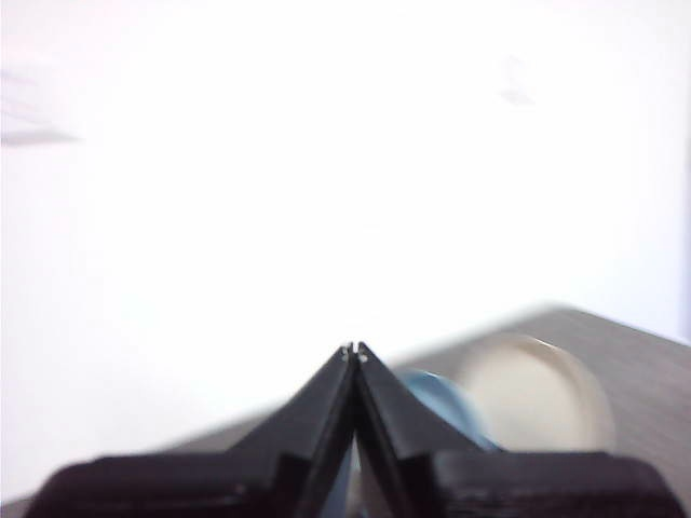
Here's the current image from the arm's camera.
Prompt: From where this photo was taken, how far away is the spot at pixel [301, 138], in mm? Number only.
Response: 790

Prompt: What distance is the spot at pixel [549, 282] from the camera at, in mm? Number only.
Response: 1171

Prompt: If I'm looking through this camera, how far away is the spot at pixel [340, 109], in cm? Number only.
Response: 81.2

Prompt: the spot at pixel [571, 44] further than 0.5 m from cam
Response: Yes

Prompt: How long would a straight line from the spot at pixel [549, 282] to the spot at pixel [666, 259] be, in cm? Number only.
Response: 51.7

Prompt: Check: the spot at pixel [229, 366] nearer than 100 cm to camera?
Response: Yes

